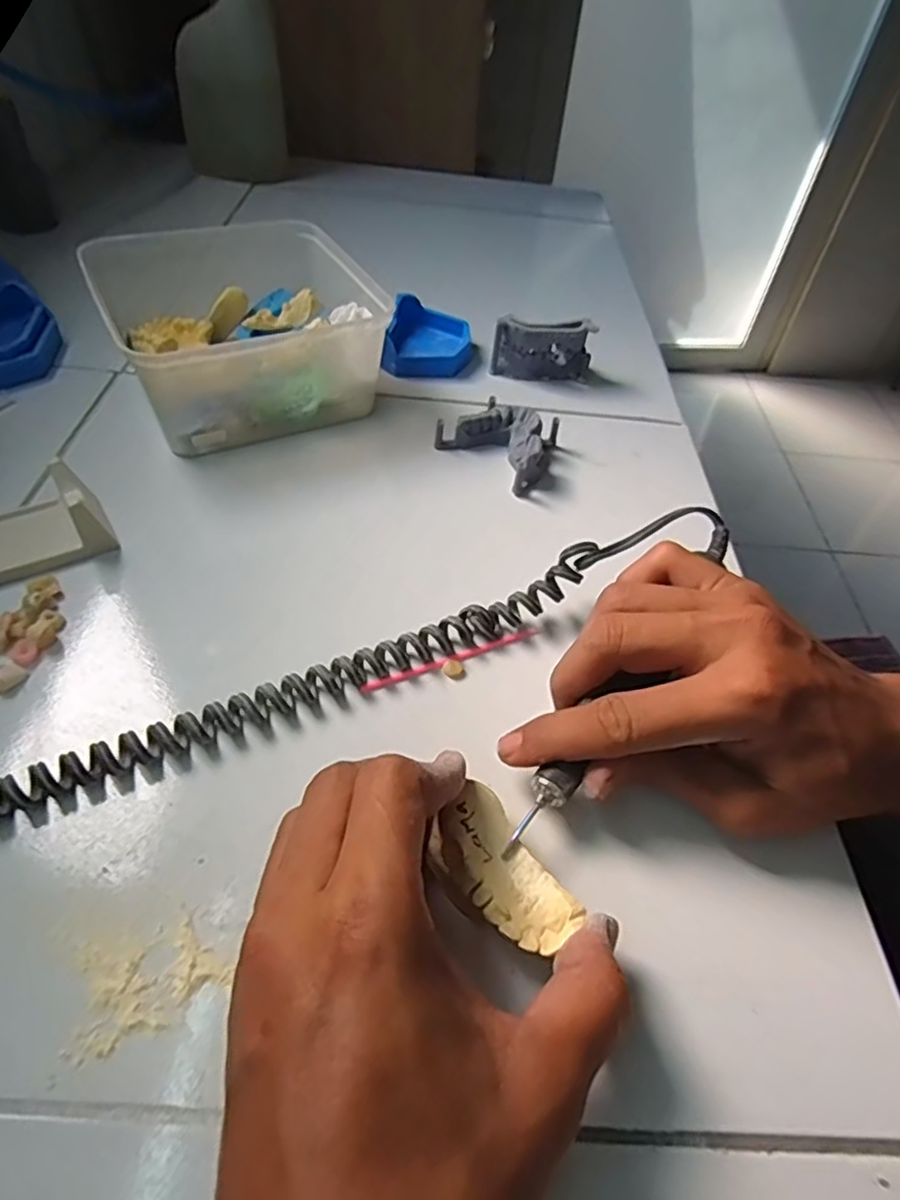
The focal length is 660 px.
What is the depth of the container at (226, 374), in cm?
43.9
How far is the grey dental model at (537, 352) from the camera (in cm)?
48.7
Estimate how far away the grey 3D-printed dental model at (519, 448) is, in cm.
42.1
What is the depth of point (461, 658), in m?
0.316
